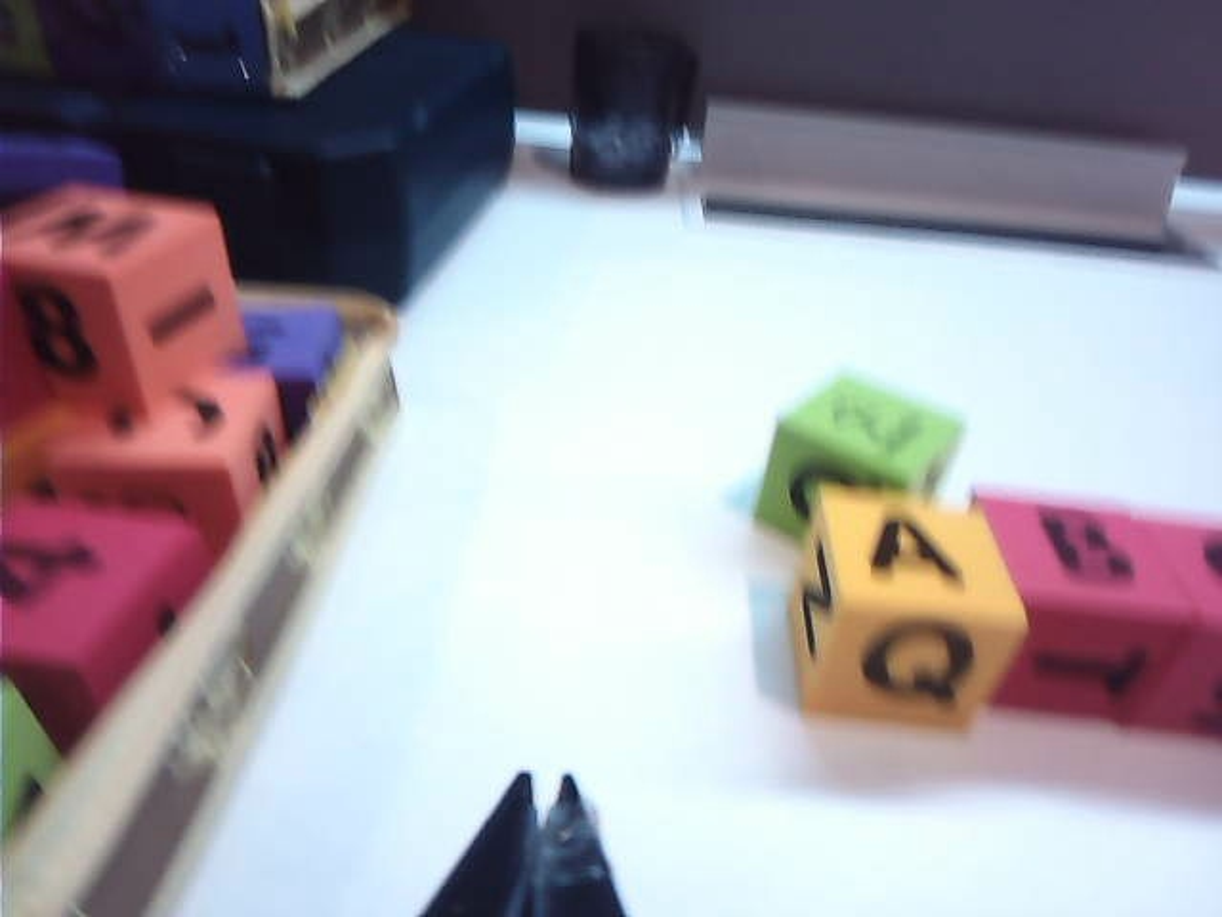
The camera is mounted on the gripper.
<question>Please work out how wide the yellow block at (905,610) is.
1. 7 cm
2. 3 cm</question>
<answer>1. 7 cm</answer>
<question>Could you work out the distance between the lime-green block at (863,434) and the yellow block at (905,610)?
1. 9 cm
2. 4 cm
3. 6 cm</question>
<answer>1. 9 cm</answer>
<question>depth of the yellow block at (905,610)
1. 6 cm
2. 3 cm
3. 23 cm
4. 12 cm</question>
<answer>3. 23 cm</answer>
